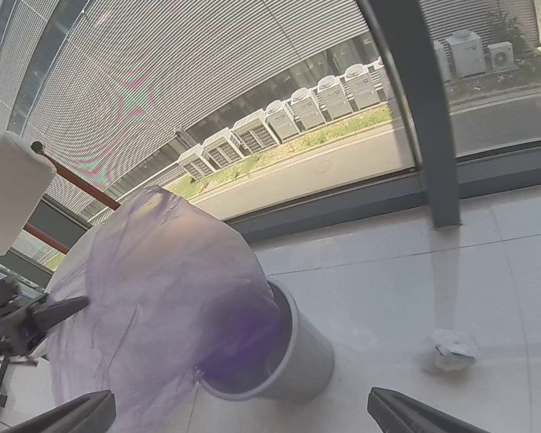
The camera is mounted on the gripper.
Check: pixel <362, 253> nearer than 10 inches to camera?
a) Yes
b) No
b
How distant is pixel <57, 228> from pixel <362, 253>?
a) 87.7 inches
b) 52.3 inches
b
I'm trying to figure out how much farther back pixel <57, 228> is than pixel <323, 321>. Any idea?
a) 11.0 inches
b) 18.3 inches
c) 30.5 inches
b
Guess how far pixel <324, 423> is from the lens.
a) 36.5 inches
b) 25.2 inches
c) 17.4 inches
c
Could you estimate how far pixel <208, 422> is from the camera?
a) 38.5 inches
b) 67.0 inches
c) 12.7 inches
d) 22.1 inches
d
